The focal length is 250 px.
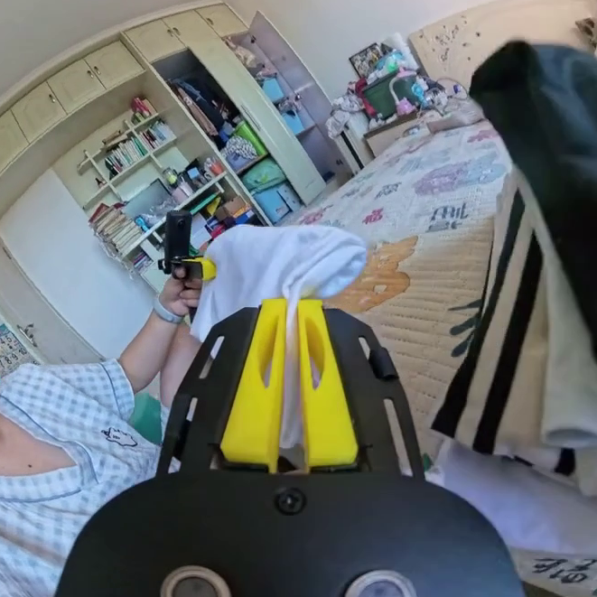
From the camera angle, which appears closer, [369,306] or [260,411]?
[260,411]

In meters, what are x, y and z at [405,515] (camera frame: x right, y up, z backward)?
(0.023, -0.045, -0.039)

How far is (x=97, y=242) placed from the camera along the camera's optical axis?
2.199 m

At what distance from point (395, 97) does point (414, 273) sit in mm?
2214

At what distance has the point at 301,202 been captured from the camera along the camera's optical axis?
2897 mm

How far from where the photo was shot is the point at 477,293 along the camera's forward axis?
0.235m

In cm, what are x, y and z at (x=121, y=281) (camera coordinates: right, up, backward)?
(-195.5, 20.0, -241.0)

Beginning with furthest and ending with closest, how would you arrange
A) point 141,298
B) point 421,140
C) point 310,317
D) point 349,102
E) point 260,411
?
point 141,298 → point 349,102 → point 421,140 → point 310,317 → point 260,411

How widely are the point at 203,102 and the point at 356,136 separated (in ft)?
5.313

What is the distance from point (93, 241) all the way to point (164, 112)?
1620mm

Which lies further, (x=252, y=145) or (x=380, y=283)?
(x=252, y=145)

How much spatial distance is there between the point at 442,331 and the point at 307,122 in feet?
11.176

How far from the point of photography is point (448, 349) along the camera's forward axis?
0.686 feet

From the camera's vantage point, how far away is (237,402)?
0.070 meters

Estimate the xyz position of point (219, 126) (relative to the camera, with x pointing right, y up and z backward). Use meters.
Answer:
(-0.817, 1.816, -2.268)

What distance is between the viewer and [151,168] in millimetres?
2373

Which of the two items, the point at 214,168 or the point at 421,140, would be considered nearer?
the point at 421,140

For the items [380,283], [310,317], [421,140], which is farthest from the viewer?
[421,140]

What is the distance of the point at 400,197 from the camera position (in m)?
0.528

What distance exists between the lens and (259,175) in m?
2.559

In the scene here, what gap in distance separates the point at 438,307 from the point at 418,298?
0.032 metres

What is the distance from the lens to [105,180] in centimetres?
207.4

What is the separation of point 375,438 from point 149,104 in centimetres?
354.7
